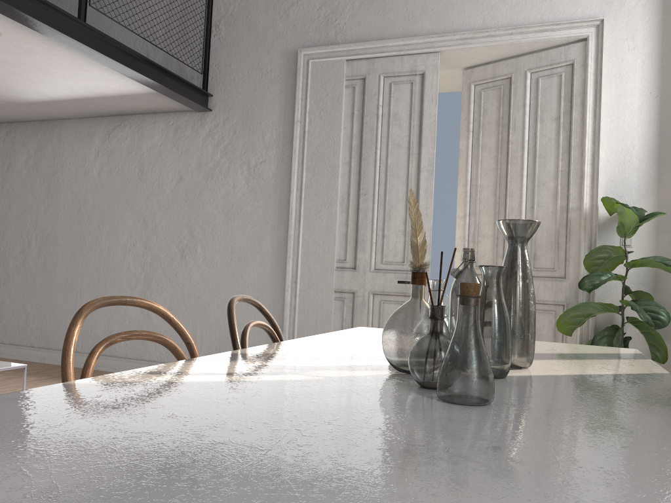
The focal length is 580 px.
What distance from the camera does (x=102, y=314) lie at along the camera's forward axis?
560cm

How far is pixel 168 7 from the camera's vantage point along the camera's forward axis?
18.1ft

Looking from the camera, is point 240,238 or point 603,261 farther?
point 240,238

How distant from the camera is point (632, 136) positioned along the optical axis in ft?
13.3

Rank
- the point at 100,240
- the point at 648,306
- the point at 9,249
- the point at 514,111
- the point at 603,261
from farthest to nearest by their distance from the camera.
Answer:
the point at 9,249 → the point at 100,240 → the point at 514,111 → the point at 603,261 → the point at 648,306

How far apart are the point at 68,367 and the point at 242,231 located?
3.95m

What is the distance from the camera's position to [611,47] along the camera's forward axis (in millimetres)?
4129

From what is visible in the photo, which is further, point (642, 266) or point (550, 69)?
point (550, 69)

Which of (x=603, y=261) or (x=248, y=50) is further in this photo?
(x=248, y=50)

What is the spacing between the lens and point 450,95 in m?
42.5

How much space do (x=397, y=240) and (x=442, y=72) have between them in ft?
5.19

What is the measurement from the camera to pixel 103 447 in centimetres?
67

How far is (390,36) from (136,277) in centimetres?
315

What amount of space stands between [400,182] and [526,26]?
4.81ft

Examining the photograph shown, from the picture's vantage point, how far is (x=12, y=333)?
5.99 meters

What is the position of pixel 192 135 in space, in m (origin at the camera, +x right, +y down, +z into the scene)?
(-1.31, -1.11, 5.34)

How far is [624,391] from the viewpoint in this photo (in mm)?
1228

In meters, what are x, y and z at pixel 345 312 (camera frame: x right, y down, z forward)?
(0.08, 0.46, 4.76)

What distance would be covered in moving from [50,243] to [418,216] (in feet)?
17.8

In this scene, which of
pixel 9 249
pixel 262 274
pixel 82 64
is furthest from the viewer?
pixel 9 249

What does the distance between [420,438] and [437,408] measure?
20cm

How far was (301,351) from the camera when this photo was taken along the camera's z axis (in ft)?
5.31

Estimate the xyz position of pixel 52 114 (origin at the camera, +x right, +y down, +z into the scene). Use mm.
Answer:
(-2800, -1399, 5741)
